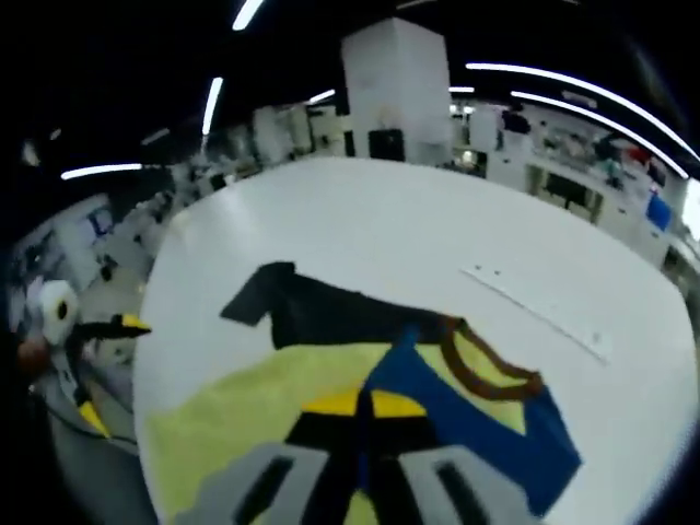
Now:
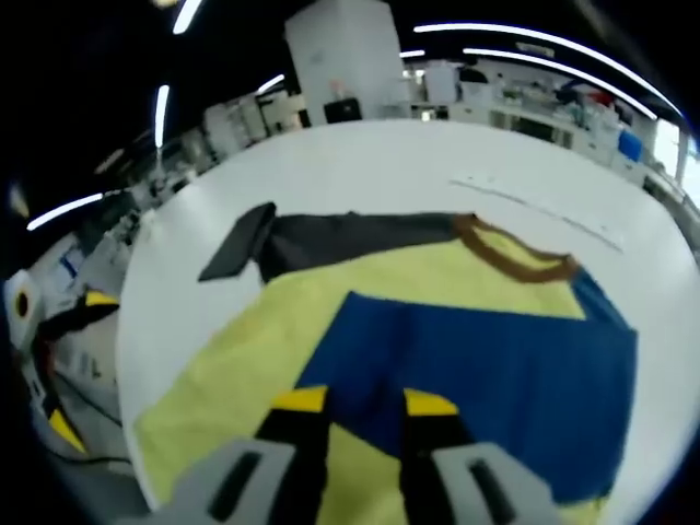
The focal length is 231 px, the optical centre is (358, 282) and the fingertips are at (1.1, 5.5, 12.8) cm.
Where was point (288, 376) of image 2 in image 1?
[280, 428]
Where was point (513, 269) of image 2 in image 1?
[475, 385]
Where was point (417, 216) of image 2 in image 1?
[412, 309]
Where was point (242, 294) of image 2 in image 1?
[255, 344]
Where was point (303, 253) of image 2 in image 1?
[308, 324]
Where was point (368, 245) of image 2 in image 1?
[362, 330]
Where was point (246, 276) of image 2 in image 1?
[261, 326]
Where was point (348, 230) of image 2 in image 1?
[349, 309]
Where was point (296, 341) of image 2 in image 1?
[292, 404]
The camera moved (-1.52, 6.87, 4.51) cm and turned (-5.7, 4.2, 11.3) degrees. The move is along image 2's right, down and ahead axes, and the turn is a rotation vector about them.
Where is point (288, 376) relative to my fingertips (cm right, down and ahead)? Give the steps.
Match in image 1: (280, 428)
Lens distortion: too large to triangulate
Estimated depth ≈ 14.1 cm
Right of the camera ≈ -4.7 cm
Down from the camera ≈ 6.3 cm
From the fingertips = (right, down, depth) − fingertips = (-4.7, 6.3, 14.1) − (1.1, 5.5, 12.8) = (-5.8, 0.8, 1.3) cm
Between the fingers? no
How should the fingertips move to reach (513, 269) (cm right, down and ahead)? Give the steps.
Match in image 1: (475, 385)
Lens distortion: too large to triangulate
Estimated depth ≈ 16.3 cm
Right of the camera ≈ 13.1 cm
Down from the camera ≈ -1.1 cm
From the fingertips = (right, down, depth) − fingertips = (13.1, -1.1, 16.3) − (1.1, 5.5, 12.8) = (12.0, -6.6, 3.5) cm
Between the fingers? no
